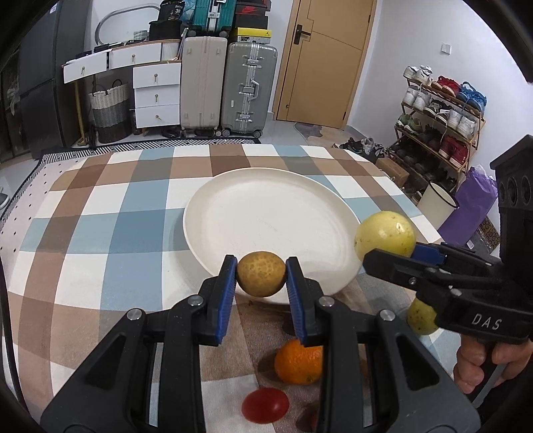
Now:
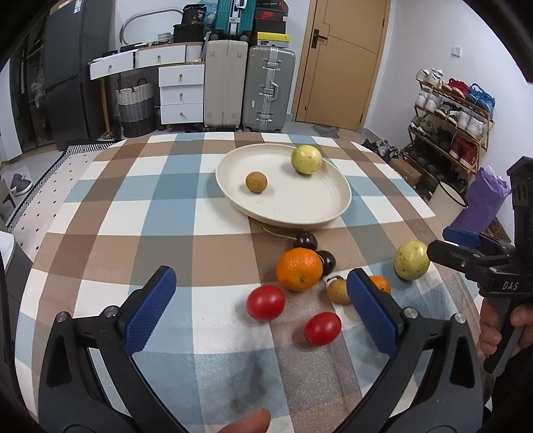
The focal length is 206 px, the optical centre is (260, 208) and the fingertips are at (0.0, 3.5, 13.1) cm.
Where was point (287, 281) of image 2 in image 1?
[288, 383]
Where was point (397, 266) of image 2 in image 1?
[412, 323]
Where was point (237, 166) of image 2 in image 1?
[211, 203]
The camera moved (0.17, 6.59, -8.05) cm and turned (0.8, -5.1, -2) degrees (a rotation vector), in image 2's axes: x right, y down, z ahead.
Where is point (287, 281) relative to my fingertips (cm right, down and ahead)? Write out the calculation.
Match in image 1: (288, 383)
Lens distortion: too large to triangulate
Estimated depth ≈ 19.6 cm
Right of the camera ≈ 2.7 cm
Down from the camera ≈ 7.3 cm
From the fingertips = (right, down, depth) - fingertips = (2.7, 7.3, 19.6) - (0.0, 3.5, 13.1) = (2.7, 3.8, 6.5) cm
Is that point where the fingertips would close? no
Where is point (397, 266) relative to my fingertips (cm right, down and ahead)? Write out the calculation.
Match in image 1: (412, 323)
Lens distortion: too large to triangulate
Estimated depth ≈ 23.1 cm
Right of the camera ≈ 19.0 cm
Down from the camera ≈ 8.0 cm
From the fingertips = (right, down, depth) - fingertips = (19.0, 8.0, 23.1) - (0.0, 3.5, 13.1) = (19.0, 4.5, 10.0) cm
Is that point where the fingertips would close? no
